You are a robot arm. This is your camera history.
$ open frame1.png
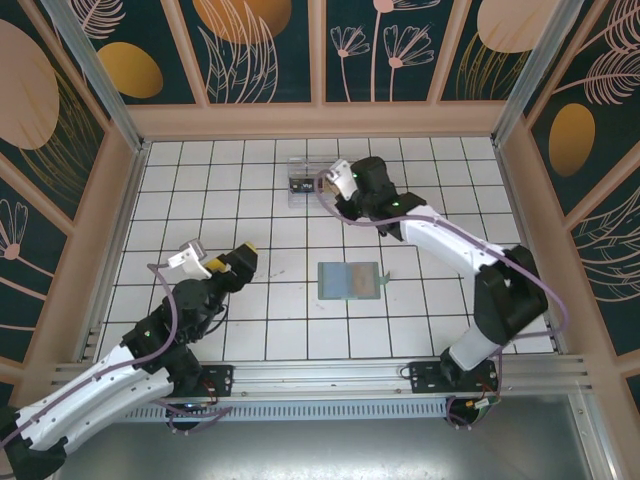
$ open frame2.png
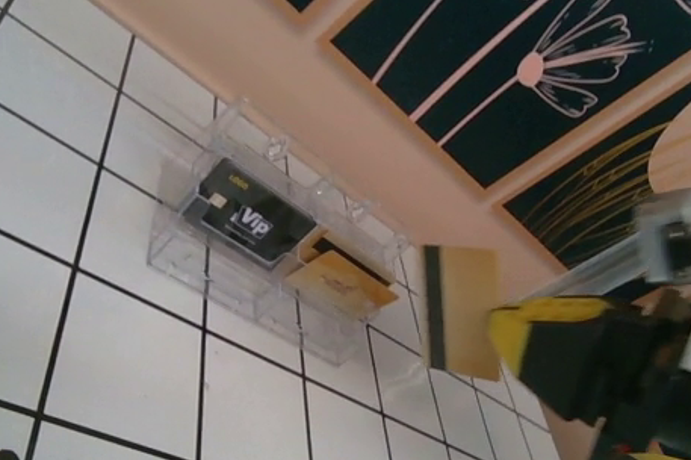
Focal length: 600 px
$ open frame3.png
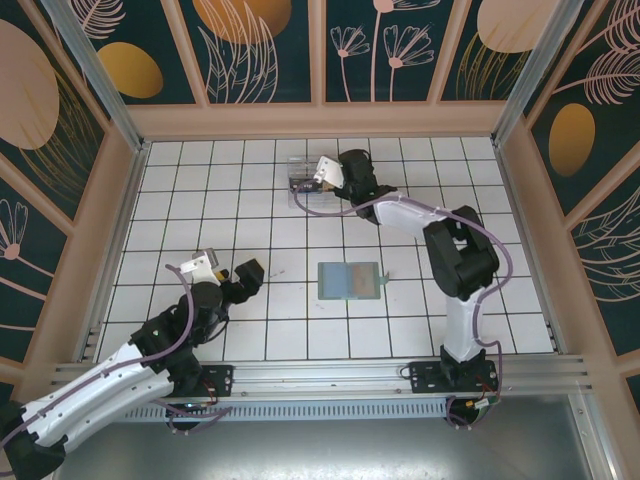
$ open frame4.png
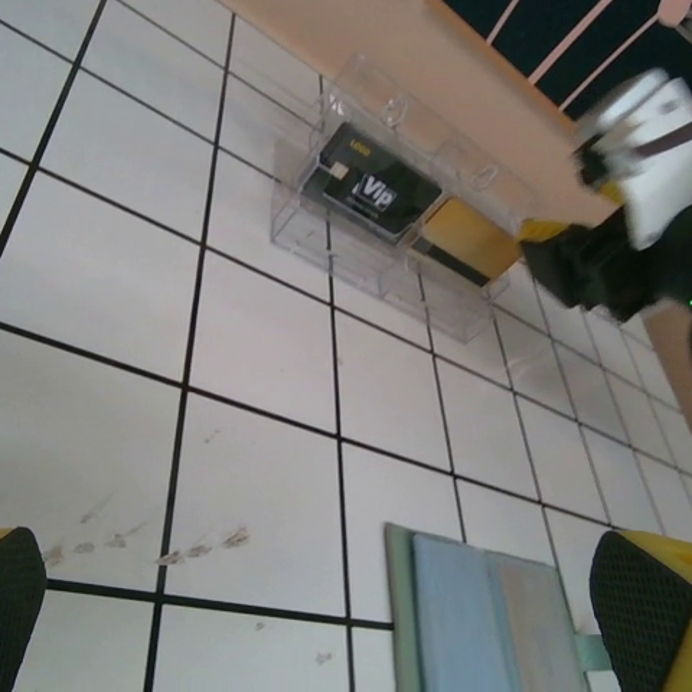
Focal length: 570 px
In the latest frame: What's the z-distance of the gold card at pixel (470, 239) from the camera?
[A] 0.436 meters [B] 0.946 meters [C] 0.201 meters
[A]
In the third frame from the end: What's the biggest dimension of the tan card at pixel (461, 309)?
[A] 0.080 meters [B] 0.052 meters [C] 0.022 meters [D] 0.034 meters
[A]
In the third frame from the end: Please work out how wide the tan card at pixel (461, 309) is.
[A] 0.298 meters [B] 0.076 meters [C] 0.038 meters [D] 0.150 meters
[C]
